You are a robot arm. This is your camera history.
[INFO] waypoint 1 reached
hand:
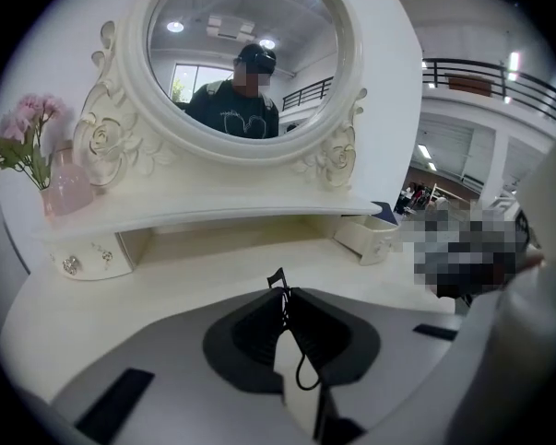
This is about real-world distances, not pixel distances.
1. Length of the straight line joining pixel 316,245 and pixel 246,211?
about 18.5 cm
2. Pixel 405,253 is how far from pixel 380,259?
about 15.9 cm
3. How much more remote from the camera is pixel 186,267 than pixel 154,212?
about 5.2 cm
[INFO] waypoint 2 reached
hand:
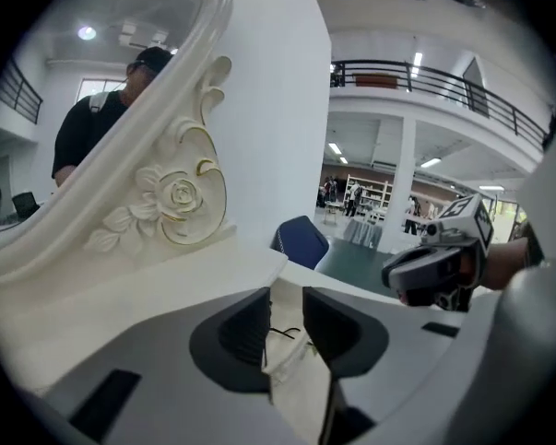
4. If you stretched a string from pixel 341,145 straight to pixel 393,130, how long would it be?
about 159.1 cm
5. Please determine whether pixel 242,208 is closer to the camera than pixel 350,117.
yes
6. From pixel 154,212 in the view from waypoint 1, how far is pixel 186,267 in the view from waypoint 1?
about 9.8 cm
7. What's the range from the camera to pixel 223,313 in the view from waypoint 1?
about 6.2 cm
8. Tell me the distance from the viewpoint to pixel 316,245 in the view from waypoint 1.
about 30.3 cm
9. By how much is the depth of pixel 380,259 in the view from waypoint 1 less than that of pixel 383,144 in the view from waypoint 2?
275.8 cm
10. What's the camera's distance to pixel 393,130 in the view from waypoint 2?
about 210.5 cm
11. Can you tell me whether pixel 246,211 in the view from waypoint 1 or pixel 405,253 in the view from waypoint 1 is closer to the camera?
pixel 246,211 in the view from waypoint 1
